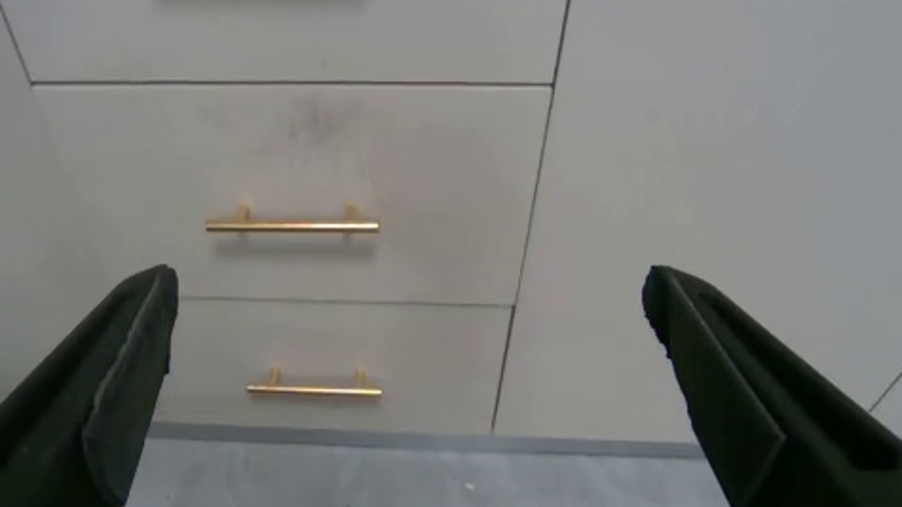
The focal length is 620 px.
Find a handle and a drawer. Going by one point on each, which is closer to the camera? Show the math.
Handle: pixel (361, 392), depth ≈ 66.6 cm
Drawer: pixel (378, 19), depth ≈ 42.2 cm
Comparison: 42.2 < 66.6
Answer: drawer
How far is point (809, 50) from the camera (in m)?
0.421
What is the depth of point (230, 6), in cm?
42.2
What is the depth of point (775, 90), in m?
0.441
